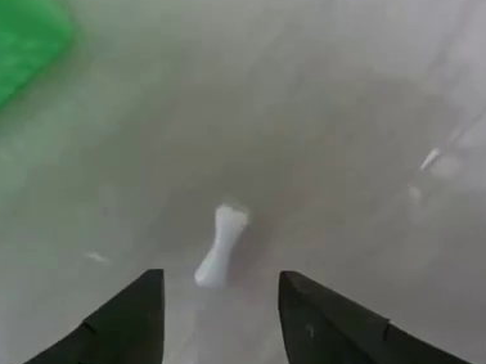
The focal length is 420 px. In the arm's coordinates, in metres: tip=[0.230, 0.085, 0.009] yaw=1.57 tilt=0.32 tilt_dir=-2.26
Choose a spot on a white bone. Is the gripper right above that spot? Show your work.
White bone: at (216, 245)
Going straight down, the gripper lands at: (232, 272)
Gap right in the image ≈ -0.005 m
Gap up in the image ≈ 0.008 m
Image right, in the arm's axes = (cos(yaw), sin(yaw)) = (cos(1.57), sin(1.57)) = (0.001, 1.000)
Image up, in the arm's axes = (-sin(yaw), cos(yaw)) = (-1.000, 0.001)
Move = gap right × image right + gap up × image up = -0.005 × (0.001, 1.000) + 0.008 × (-1.000, 0.001) = (-0.008, -0.005) m
Target = tip + move = (0.230, 0.085) + (-0.008, -0.005) = (0.222, 0.080) m
Distance to move = √((-0.008)² + (-0.005)²) = 0.009 m
Lined up (within 0.02 m)? 0.009 < 0.02, so yes
